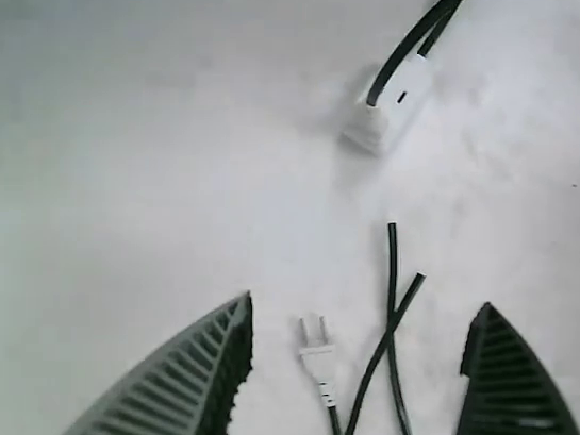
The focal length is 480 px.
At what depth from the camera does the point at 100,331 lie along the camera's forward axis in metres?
0.318

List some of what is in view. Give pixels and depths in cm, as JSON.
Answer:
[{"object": "white outlet socket", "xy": [387, 113], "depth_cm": 28.0}, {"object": "small two-prong plug", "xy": [318, 366], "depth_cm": 28.6}]

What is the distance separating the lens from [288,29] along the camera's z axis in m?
0.294

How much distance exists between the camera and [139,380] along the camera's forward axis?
94 millimetres

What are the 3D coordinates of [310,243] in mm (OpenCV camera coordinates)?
(12, 15, 289)

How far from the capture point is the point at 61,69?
325 millimetres

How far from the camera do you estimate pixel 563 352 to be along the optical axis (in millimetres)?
260

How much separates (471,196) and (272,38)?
15.0 cm

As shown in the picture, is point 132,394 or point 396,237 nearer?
point 132,394

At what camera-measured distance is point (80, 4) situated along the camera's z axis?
1.055ft

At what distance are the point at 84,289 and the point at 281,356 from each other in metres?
0.141

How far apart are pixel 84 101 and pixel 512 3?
26.7cm

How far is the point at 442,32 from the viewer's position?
0.906 ft

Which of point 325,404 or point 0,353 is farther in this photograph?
point 0,353

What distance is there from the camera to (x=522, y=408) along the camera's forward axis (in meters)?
0.087

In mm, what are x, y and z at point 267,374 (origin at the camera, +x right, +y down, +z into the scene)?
(-14, 97, 293)

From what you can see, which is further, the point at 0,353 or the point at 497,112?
the point at 0,353

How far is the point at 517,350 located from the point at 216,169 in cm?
22.9
